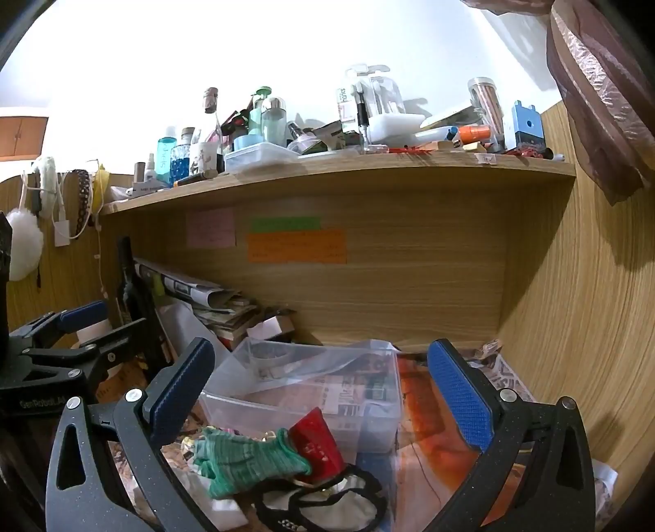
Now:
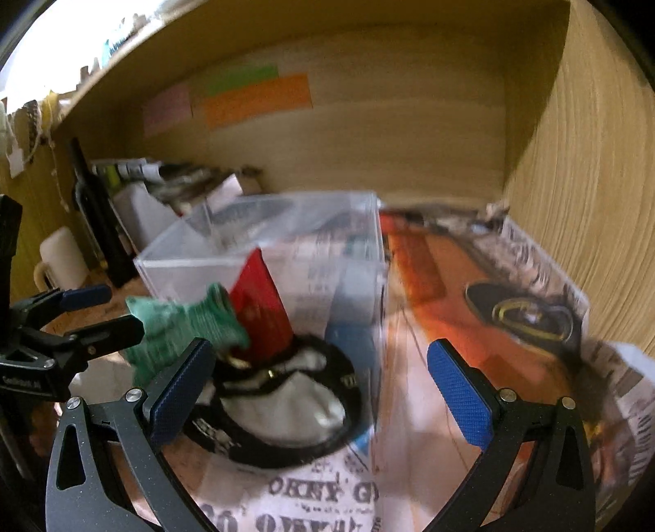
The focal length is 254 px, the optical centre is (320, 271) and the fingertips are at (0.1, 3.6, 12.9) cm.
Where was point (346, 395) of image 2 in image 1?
[378, 501]
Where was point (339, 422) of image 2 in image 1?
[373, 517]
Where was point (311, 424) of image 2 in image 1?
[354, 519]
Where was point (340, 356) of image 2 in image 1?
[373, 478]
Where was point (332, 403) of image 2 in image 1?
[368, 506]
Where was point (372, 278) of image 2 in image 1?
[390, 418]
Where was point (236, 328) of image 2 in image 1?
[300, 461]
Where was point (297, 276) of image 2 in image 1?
[329, 413]
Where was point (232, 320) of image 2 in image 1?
[297, 455]
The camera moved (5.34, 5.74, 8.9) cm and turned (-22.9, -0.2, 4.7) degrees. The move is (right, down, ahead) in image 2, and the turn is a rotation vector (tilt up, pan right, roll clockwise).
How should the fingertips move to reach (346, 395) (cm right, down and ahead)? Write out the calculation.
Match in image 1: (378, 501)
Lens distortion: too large to triangulate
Estimated depth ~ 14.2 cm
Right of the camera ~ 1.6 cm
Down from the camera ~ 7.6 cm
From the fingertips = (right, down, depth) - fingertips = (1.6, 7.6, 14.2) - (0.1, 3.6, 12.9) = (1.5, 4.0, 1.3) cm
Between the fingers? no
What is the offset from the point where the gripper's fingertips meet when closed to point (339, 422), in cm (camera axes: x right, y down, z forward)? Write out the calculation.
Match in image 1: (373, 517)
Lens distortion: too large to triangulate
Estimated depth ~ 13.3 cm
Right of the camera ~ 1.1 cm
Down from the camera ~ 9.1 cm
From the fingertips = (right, down, depth) - fingertips = (1.1, 9.1, 13.3) - (0.1, 3.6, 12.9) = (1.0, 5.5, 0.4) cm
Between the fingers? no
